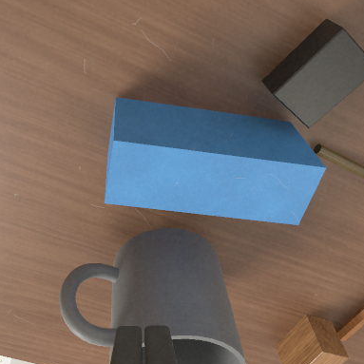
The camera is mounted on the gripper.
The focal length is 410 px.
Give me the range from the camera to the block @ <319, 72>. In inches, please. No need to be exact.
8 inches
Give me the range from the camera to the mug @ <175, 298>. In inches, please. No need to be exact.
9 inches
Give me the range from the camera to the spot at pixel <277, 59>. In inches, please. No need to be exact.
9 inches
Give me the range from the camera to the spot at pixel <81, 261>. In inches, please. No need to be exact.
12 inches
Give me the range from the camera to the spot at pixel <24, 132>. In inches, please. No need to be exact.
9 inches
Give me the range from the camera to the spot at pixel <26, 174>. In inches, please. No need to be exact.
10 inches
